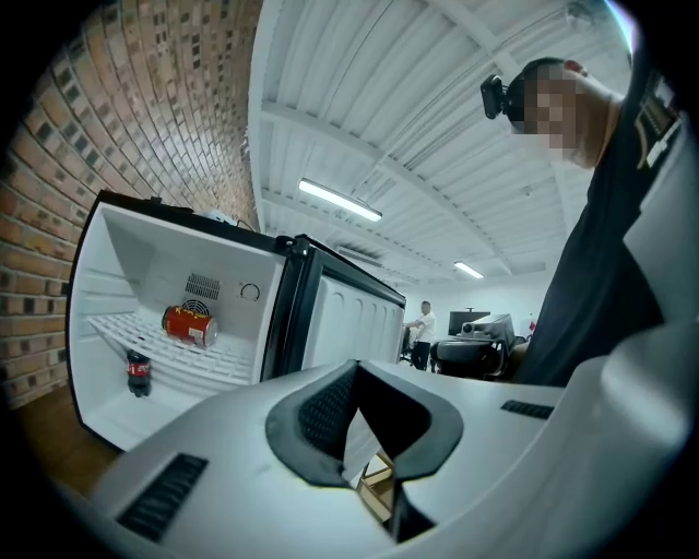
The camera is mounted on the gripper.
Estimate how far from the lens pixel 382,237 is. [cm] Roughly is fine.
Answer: approximately 391 centimeters
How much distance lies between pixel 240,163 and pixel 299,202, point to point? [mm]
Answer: approximately 1786 millimeters
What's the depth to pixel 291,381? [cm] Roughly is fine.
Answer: approximately 7 centimeters
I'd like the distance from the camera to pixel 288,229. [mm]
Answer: approximately 4383 millimeters
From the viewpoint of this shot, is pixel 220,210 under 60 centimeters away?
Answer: no
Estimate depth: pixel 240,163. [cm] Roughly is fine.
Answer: approximately 132 centimeters
